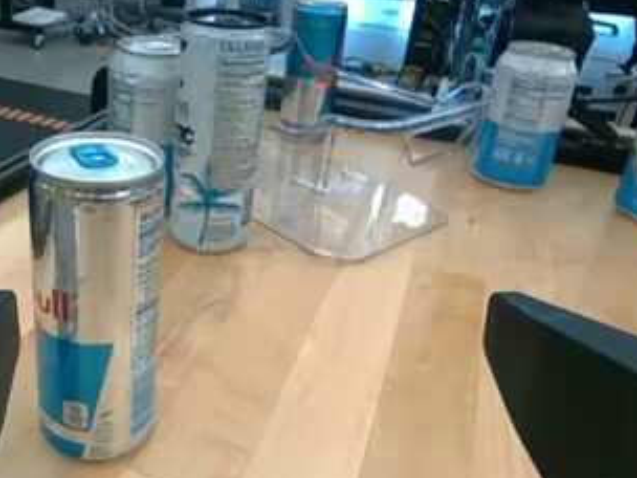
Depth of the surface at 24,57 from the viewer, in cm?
364.4

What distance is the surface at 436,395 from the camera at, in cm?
37.7

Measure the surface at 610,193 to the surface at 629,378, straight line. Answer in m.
0.643

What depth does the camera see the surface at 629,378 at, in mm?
86

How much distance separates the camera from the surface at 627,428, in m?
0.086

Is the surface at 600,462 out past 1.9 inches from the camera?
yep

